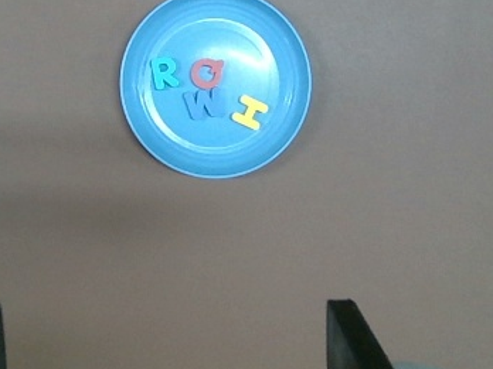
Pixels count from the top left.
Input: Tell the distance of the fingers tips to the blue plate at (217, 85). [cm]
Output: 42.8 cm
